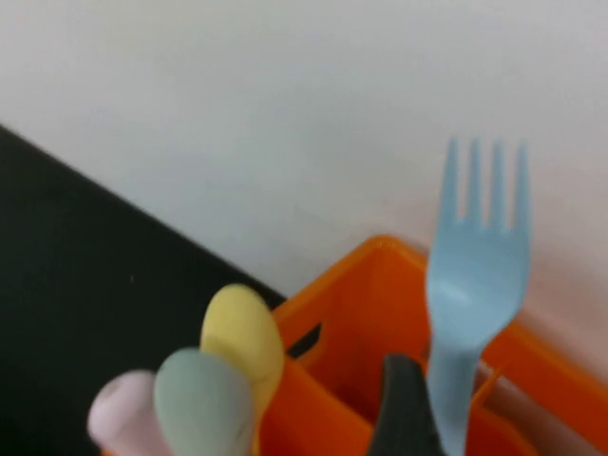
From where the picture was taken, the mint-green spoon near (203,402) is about 163 mm away.
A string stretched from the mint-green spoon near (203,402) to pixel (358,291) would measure 111 mm.
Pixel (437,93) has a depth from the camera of 225 mm.
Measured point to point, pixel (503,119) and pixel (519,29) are 33 mm apart.
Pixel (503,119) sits 216 mm from the camera.
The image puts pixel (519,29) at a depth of 194 mm.
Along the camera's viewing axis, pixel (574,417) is 225 mm out.
